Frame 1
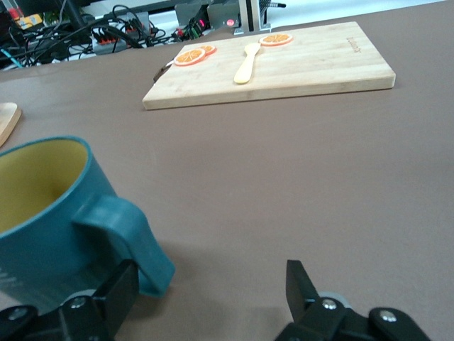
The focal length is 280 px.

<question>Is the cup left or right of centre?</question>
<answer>left</answer>
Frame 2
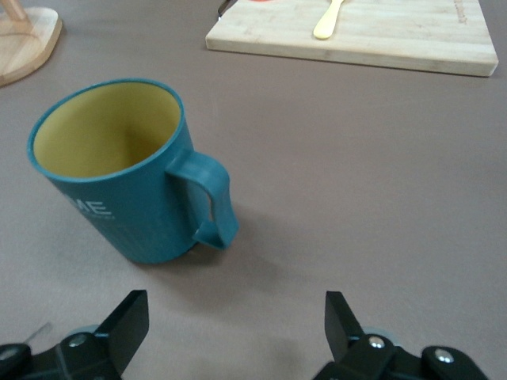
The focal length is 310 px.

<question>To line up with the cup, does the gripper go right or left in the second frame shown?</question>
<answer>left</answer>
